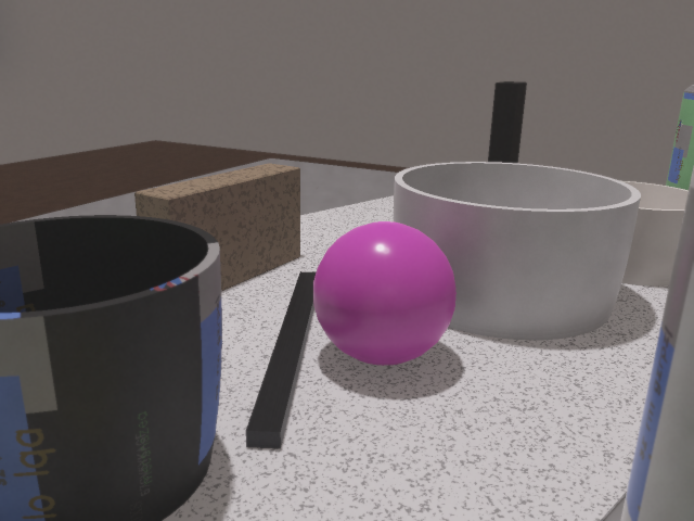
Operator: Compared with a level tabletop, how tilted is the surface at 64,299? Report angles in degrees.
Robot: 87
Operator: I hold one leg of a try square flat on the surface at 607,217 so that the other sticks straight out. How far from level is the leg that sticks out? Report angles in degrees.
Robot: 0
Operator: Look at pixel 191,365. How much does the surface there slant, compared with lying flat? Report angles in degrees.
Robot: 88
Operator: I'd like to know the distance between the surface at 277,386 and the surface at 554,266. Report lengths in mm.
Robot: 148
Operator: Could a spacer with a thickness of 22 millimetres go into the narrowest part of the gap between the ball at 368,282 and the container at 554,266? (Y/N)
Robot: N
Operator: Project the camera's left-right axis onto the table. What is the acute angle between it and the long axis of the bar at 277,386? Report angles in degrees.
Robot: 87
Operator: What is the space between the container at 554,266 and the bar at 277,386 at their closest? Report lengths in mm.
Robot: 47
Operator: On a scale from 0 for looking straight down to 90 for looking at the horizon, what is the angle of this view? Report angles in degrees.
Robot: 71
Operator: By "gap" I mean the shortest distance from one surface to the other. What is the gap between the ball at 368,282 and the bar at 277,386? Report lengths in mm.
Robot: 13
